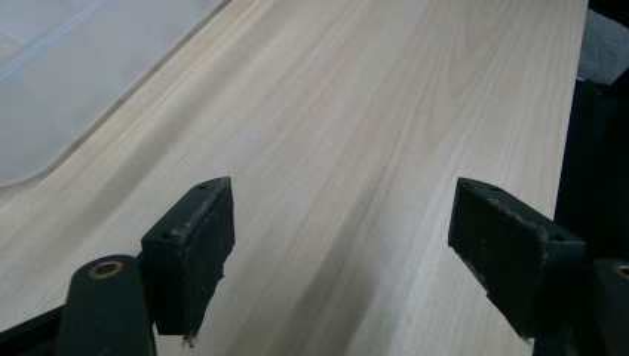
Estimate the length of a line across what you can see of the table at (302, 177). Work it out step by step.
Actual size ≈ 24.0 cm
Opposite edges: (46, 177), (558, 177)
Apparent size = 558 − 46 = 512 px
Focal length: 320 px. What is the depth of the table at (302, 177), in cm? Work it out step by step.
Distance = focal length × actual size ÷ apparent size = 320 × 24.0 ÷ 512 = 15.0 cm
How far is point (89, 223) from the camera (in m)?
0.12
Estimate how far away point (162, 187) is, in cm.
13.3
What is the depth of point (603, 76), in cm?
105.7
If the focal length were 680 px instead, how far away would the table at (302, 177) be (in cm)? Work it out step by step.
Distance = focal length × actual size ÷ apparent size = 680 × 24.0 ÷ 512 = 31.9 cm
